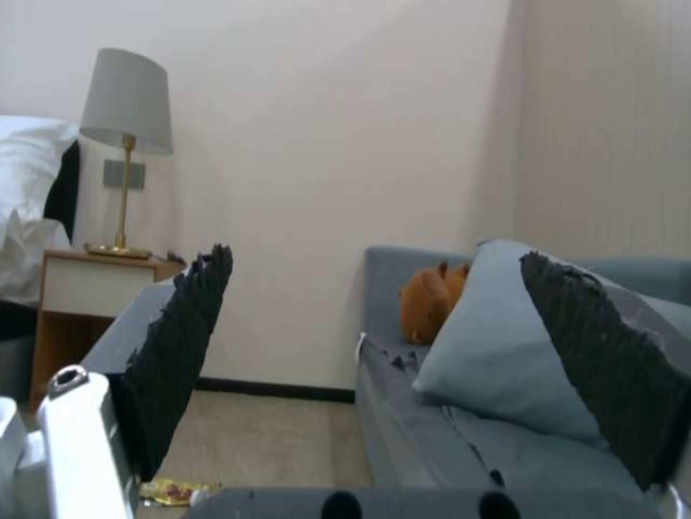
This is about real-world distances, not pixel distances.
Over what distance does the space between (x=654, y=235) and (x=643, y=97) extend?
0.343 metres

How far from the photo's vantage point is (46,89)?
1.585m

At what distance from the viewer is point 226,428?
51.35 inches

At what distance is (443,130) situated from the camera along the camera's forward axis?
1788mm

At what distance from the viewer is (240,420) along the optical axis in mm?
1380

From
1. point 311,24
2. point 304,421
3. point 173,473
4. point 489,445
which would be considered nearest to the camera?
point 489,445

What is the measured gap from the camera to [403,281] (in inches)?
62.27

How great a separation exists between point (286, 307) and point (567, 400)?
1279 mm

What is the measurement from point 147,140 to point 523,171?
5.638 feet

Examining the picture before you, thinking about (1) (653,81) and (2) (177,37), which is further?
(2) (177,37)

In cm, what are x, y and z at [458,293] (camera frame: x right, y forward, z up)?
(41.8, 130.0, -8.9)

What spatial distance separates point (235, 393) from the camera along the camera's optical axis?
5.306 feet

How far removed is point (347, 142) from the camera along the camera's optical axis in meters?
1.731

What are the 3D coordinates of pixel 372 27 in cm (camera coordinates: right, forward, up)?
(13.6, 176.1, 88.7)

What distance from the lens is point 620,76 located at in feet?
3.982

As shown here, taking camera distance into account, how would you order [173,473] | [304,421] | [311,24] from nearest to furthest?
[173,473] → [304,421] → [311,24]

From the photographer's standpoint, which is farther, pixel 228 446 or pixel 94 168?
pixel 94 168

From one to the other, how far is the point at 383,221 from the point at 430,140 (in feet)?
1.321

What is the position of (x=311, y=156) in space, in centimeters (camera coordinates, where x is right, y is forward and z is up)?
(-16.7, 171.0, 38.4)

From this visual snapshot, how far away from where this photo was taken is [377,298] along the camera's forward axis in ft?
5.165

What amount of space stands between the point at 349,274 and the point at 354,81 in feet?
2.381

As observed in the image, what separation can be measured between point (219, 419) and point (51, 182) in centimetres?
100.2
